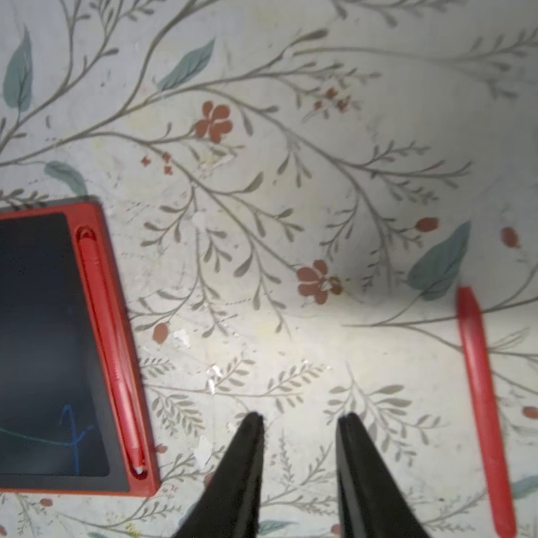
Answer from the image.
[INFO] fingertip-to-thin red stylus @ (467,305) distance: 78 mm.
[INFO] the red writing tablet @ (8,394) left or right of hand: Left.
[INFO] fingertip plane to the red writing tablet @ (8,394): 52 mm.
